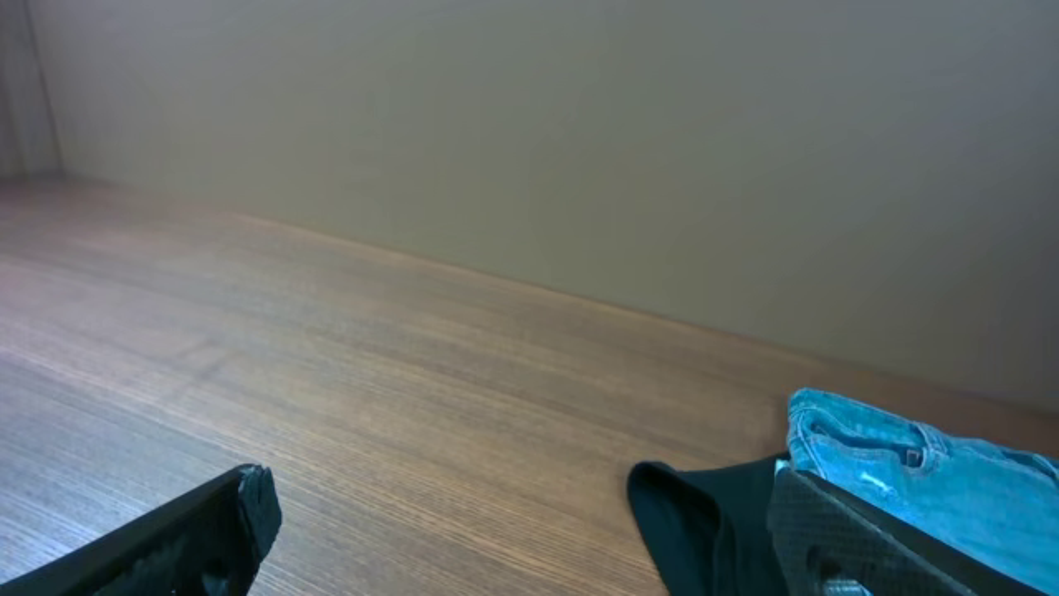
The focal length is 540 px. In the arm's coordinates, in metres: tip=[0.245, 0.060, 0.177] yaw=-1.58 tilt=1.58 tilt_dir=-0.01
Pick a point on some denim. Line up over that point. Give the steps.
Denim: pixel (965, 487)
Going straight down, the gripper lands: below the picture
Error right in the picture ≈ 0.312 m
Error up in the picture ≈ 0.197 m
Picture right, in the arm's axes = (cos(yaw), sin(yaw)) = (cos(-1.58), sin(-1.58)) = (-0.009, -1.000)
Picture up, in the arm's axes = (-sin(yaw), cos(yaw)) = (1.000, -0.009)
Move = error right × picture right + error up × picture up = 0.312 × (-0.009, -1.000) + 0.197 × (1.000, -0.009) = (0.194, -0.314) m
Target = tip + move = (0.245, 0.060) + (0.194, -0.314) = (0.439, -0.254) m
Distance to move = √(0.194² + (-0.314)²) = 0.369 m
Already lined up (within 0.02 m)? 0.369 ≥ 0.02, so no
